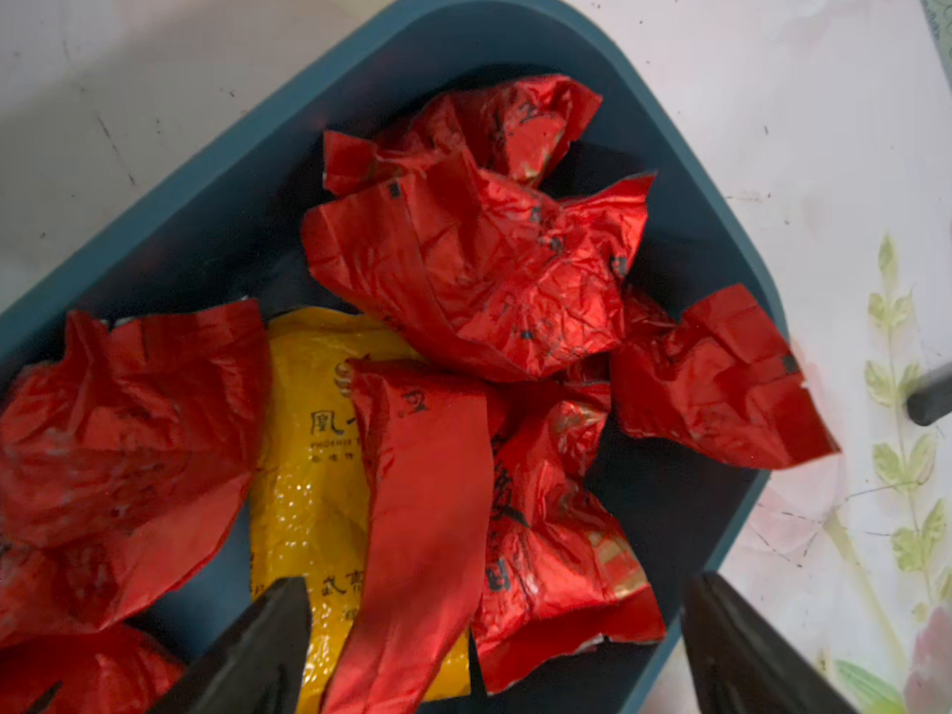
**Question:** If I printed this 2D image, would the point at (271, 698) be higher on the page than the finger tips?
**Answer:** No.

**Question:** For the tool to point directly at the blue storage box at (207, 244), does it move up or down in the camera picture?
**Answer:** Up, toward the blue storage box.

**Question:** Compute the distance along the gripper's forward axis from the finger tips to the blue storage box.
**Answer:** Around 48 millimeters forward.

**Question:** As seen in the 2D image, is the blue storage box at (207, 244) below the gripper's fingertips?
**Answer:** No.

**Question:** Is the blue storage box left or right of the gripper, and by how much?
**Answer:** Looks like 68 millimeters to the left.

